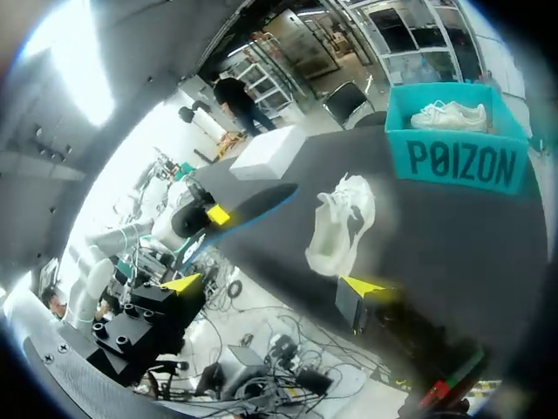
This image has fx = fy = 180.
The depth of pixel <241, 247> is 2.3 feet.
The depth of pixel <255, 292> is 5.0 feet.
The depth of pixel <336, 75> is 12.3 feet.
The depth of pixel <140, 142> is 11.2 feet.
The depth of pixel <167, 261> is 7.5 feet.
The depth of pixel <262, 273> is 1.8 feet.
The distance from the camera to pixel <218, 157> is 16.5 feet.
